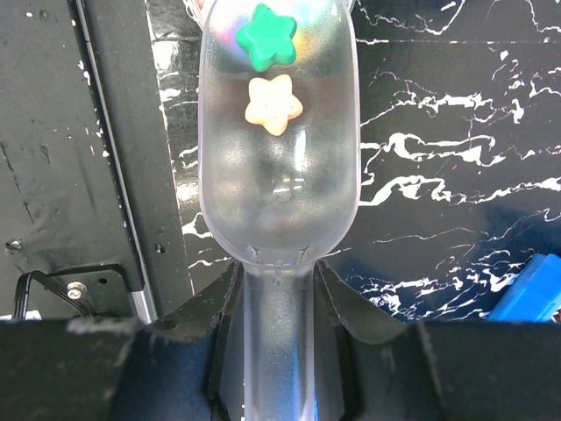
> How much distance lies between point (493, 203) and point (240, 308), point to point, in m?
around 0.323 metres
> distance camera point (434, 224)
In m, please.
around 0.333 metres
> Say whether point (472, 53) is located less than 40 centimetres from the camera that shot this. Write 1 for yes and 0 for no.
1
